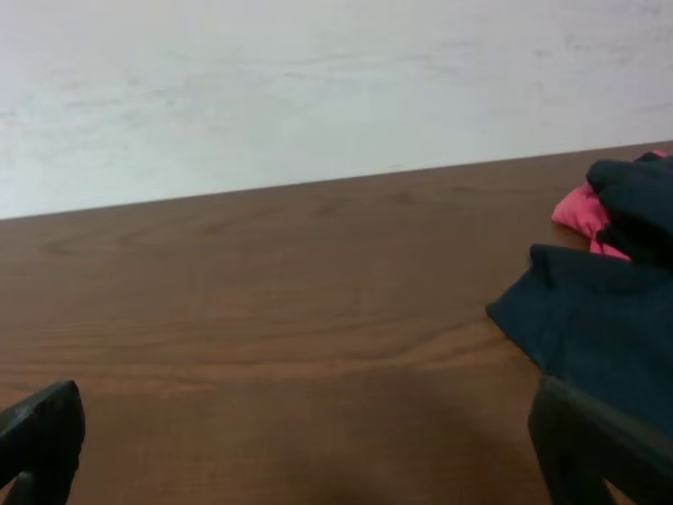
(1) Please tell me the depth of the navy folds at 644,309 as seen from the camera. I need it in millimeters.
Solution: Approximately 312 millimetres.
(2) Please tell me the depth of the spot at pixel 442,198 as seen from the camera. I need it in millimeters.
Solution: Approximately 531 millimetres.
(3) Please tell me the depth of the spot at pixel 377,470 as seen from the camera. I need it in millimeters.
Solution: Approximately 258 millimetres.
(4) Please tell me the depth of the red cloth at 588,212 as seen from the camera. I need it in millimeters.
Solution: Approximately 432 millimetres.
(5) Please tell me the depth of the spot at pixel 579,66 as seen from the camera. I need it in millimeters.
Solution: Approximately 548 millimetres.
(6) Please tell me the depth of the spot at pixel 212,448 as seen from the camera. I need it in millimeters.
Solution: Approximately 277 millimetres.
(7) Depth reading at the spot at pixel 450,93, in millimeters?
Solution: Approximately 554 millimetres.
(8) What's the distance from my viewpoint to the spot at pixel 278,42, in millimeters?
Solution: Approximately 513 millimetres.
